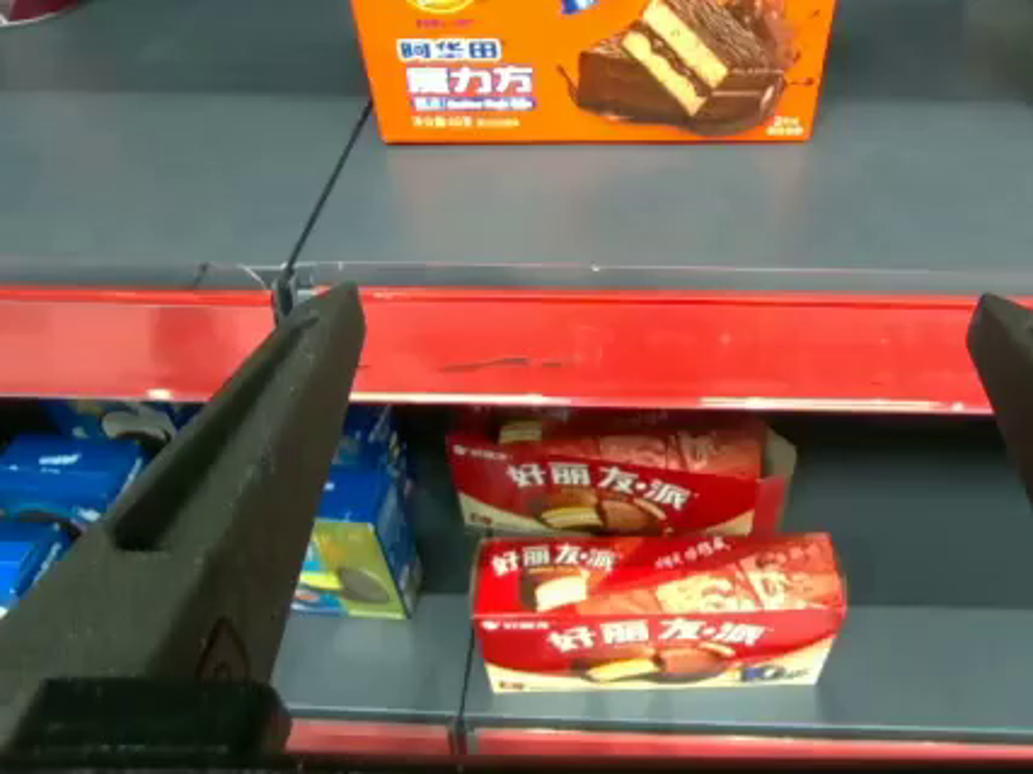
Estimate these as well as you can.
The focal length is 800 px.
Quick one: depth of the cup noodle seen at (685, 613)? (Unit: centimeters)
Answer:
49.6cm
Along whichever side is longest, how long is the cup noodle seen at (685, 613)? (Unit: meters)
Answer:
0.233m
